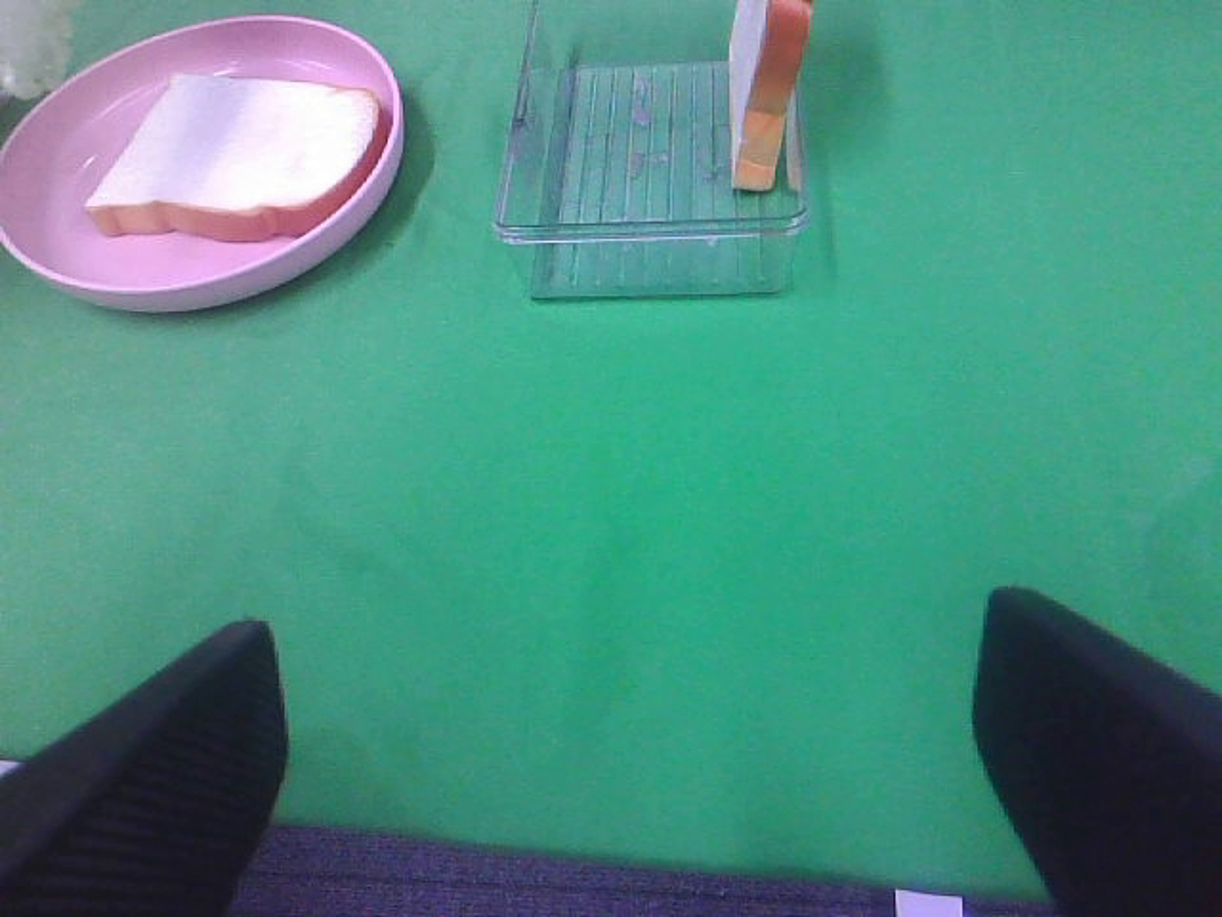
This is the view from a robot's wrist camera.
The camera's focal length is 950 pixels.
So how far away from us is the bread at (235, 161) in this picture?
=> 18 in
For my lab report, what is the width of the bread at (235, 161)?
=> 5 in
